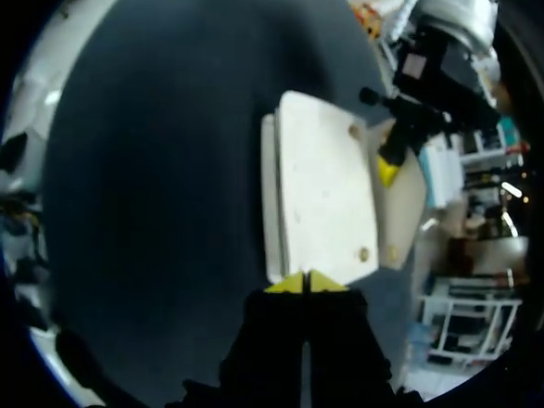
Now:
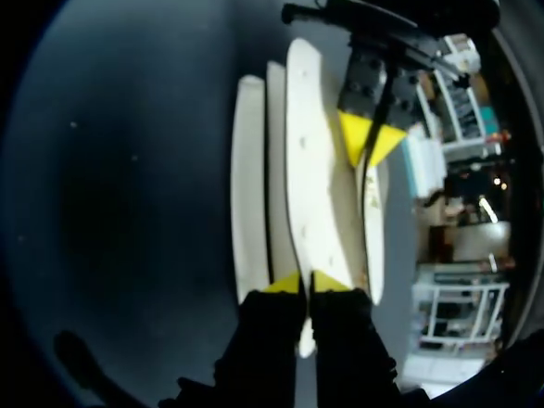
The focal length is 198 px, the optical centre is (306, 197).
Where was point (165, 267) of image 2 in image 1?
[194, 227]
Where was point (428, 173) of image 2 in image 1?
[446, 184]
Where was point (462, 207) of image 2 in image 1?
[484, 220]
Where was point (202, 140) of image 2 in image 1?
[224, 151]
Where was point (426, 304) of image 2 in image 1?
[439, 317]
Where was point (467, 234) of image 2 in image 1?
[487, 247]
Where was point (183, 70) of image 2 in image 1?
[211, 103]
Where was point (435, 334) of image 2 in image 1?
[445, 348]
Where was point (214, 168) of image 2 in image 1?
[231, 169]
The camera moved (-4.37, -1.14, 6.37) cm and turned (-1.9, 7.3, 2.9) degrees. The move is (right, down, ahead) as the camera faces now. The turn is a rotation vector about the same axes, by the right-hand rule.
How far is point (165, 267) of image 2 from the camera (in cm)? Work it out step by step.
In image 1: (194, 227)
Lens distortion: too large to triangulate
Depth by eye ≈ 8.8 cm
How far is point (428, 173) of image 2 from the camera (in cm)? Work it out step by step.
In image 1: (446, 184)
Lens distortion: too large to triangulate
Depth by eye ≈ 143.0 cm
